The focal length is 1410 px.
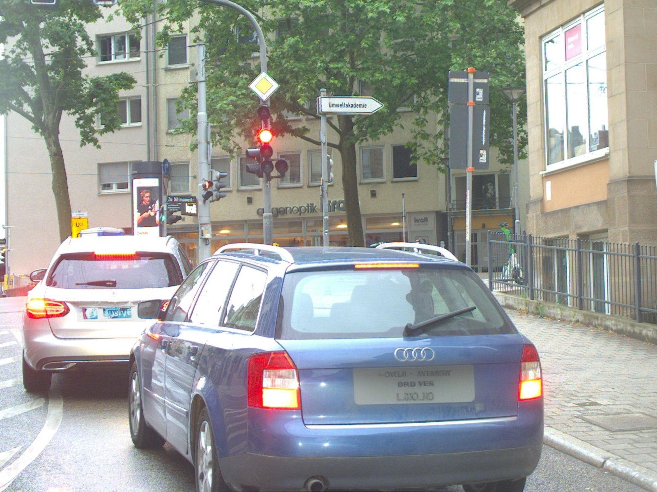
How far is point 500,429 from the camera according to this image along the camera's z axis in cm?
682

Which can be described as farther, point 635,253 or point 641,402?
point 635,253

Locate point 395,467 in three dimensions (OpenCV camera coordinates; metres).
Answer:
(0.31, 1.03, 6.59)

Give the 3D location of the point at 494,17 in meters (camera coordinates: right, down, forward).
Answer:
(5.23, -7.14, 44.26)

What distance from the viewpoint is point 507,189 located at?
64.2 meters

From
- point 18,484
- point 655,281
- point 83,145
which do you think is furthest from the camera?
point 83,145

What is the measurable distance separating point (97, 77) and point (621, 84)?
33.5 m

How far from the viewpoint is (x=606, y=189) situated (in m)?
20.3

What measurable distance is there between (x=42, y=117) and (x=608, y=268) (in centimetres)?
3741

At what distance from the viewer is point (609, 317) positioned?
1823 centimetres

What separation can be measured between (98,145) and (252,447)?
60235 millimetres

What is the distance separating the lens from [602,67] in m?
22.9

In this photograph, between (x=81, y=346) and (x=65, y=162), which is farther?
(x=65, y=162)

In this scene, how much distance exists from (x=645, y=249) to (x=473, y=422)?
503 inches

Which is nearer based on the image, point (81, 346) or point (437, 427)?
point (437, 427)

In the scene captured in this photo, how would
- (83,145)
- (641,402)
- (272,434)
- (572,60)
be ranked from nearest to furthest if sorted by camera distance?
(272,434) < (641,402) < (572,60) < (83,145)

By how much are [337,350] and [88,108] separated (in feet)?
159

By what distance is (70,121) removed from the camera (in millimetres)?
55253

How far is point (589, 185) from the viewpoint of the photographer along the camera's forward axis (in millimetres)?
20900

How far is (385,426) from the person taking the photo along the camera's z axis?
6.61 meters

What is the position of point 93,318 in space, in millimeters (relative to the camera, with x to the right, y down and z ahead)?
(-2085, 639, 12527)

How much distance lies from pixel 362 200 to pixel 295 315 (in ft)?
148

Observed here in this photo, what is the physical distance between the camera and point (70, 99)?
53.9 meters
